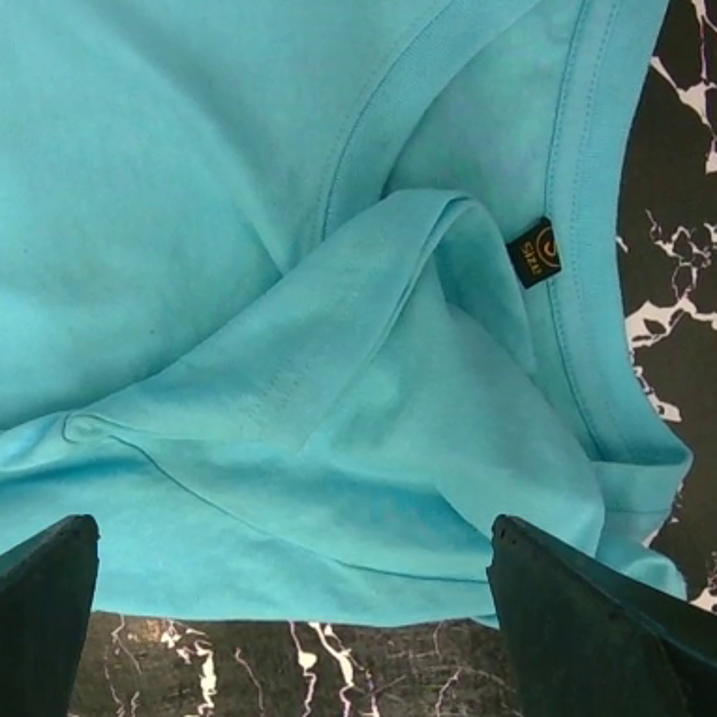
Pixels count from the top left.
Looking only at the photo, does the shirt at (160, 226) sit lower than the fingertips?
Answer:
no
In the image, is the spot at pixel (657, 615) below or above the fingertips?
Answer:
below
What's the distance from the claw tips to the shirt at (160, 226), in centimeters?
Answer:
13.1 centimeters
